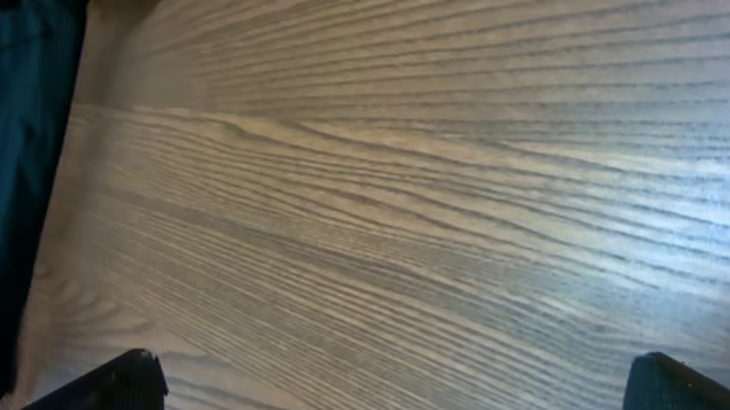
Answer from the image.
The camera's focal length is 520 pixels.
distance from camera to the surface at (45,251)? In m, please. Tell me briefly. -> The distance between the lens and the surface at (45,251) is 0.53 m.
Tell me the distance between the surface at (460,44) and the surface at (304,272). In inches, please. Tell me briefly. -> The surface at (460,44) and the surface at (304,272) are 6 in apart.
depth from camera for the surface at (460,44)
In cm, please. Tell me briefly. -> In camera coordinates, the surface at (460,44) has a depth of 27 cm.
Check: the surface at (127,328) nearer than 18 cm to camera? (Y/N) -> N
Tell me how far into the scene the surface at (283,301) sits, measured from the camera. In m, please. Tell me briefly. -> From the lens, the surface at (283,301) is about 0.33 m away.
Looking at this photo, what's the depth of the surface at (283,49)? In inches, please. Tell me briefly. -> From the viewpoint of this photo, the surface at (283,49) is 14 in away.
